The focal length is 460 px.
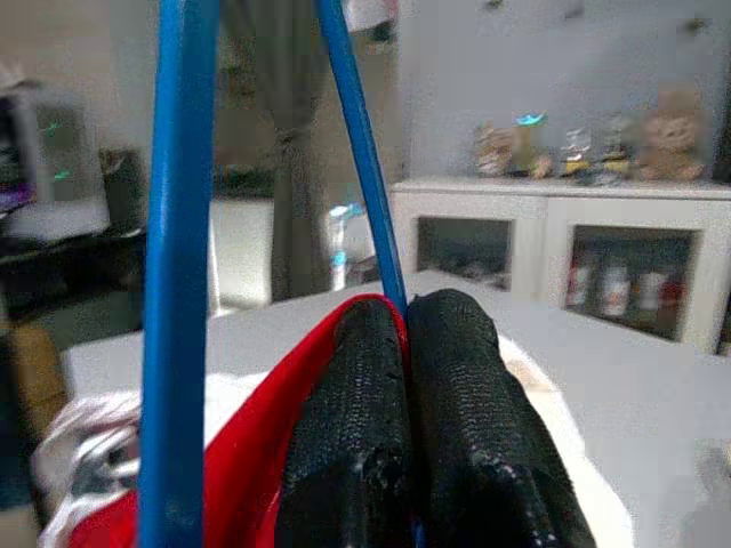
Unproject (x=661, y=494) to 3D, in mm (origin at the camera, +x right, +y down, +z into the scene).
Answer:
(257, 197, 402)

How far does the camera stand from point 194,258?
60 mm

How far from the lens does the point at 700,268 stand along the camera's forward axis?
1037 millimetres

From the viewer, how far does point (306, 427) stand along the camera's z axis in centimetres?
6.3

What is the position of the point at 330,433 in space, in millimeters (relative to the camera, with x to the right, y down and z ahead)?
(-5, 22, 60)

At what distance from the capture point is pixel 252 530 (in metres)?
0.089

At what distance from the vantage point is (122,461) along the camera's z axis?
42.6 centimetres

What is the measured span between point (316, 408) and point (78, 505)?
425 mm

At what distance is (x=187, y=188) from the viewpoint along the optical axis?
6.1cm

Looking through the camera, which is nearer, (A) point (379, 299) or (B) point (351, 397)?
(B) point (351, 397)

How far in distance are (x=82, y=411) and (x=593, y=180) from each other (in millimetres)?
1179

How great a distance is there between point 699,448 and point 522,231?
77.0cm

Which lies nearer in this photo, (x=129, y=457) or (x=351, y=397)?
(x=351, y=397)

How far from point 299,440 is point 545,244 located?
1.202 meters

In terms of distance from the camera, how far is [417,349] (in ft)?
0.266

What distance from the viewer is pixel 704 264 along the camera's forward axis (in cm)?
103.3
